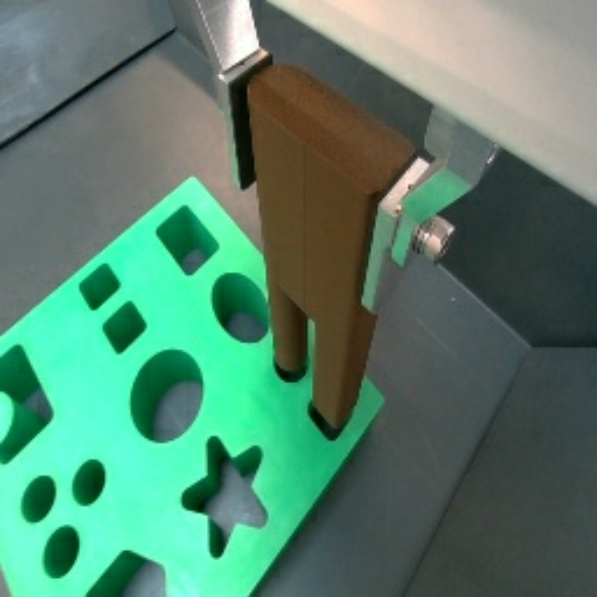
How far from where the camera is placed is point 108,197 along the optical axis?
1.319ft

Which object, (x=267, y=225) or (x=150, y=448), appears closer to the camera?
(x=267, y=225)

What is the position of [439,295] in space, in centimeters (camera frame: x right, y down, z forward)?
(14.6, -0.2, 35.8)

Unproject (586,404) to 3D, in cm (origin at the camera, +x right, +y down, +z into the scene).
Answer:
(20.8, 5.6, 25.4)

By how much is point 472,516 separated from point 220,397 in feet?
0.625

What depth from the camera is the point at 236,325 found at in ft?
1.117

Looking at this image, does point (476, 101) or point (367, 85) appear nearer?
point (476, 101)

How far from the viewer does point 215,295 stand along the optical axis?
0.307m

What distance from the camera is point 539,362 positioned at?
310mm

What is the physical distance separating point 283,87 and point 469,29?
79 mm

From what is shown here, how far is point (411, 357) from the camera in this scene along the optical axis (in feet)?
1.091

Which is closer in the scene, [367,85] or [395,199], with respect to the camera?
[395,199]

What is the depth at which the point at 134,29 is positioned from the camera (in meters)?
0.493

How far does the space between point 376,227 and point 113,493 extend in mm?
221

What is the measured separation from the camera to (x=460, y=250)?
13.69 inches

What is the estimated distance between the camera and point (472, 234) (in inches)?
12.97

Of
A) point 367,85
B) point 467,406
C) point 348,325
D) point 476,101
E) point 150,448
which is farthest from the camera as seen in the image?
point 367,85

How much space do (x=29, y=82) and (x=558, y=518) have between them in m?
0.606

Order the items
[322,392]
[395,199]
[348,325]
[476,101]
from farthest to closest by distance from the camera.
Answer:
[322,392]
[348,325]
[395,199]
[476,101]

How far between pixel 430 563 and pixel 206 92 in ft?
1.495

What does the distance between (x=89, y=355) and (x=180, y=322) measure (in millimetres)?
70

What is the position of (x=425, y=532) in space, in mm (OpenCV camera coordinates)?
(103, 135, 278)

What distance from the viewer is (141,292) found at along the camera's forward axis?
0.297 m
